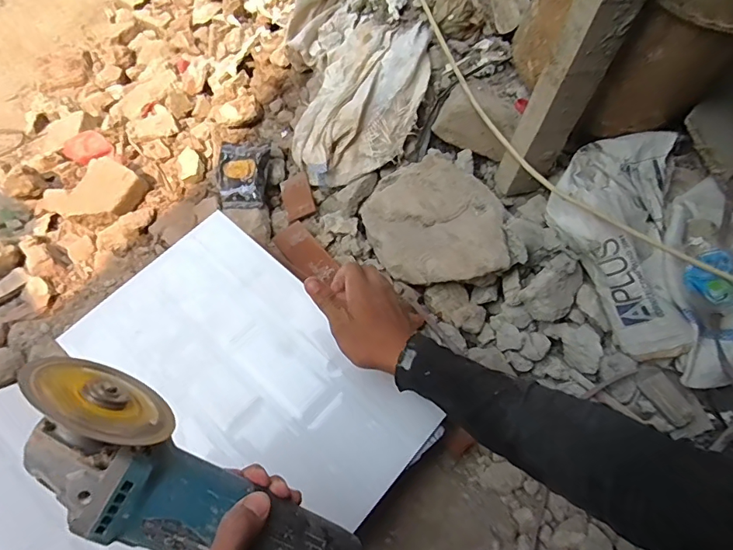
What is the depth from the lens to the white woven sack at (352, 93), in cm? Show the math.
Edges: (416, 23), (330, 188)
Real size across the line of sight ~ 28.0 cm
Size in pixels = sqrt((416 - 330)**2 + (188 - 23)**2) = 186 px
Focal length ~ 470 px
Depth = focal length * real size / size in pixels = 470 * 28.0 / 186 = 70.8 cm
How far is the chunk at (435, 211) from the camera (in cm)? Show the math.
Edges: (359, 211), (505, 211)
Real size across the line of sight ~ 21.0 cm
Size in pixels = 505 - 359 = 146 px
Depth = focal length * real size / size in pixels = 470 * 21.0 / 146 = 67.6 cm
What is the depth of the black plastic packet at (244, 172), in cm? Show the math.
Edges: (244, 144), (244, 208)
Real size across the line of sight ~ 10.7 cm
Size in pixels = 208 - 144 = 64 px
Depth = focal length * real size / size in pixels = 470 * 10.7 / 64 = 78.6 cm
